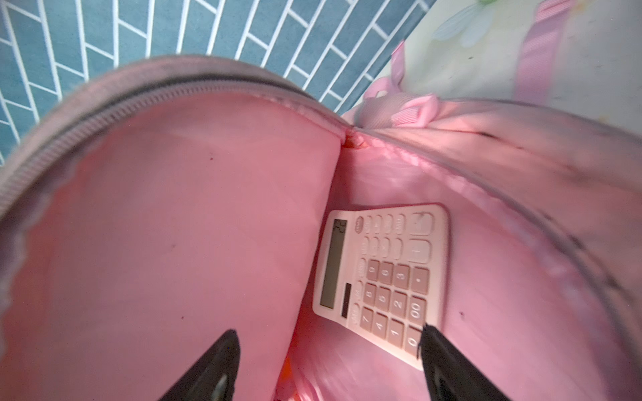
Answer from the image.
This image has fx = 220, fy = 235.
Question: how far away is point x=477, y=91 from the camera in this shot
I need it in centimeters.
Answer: 24.3 centimeters

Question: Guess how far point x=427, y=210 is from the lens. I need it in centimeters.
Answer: 17.5 centimeters

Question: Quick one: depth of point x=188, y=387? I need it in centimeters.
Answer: 6.5 centimeters

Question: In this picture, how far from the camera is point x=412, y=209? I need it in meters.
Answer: 0.187 meters

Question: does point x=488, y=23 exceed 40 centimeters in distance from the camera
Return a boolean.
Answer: false

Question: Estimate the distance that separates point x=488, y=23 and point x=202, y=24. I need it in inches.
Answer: 15.5 inches

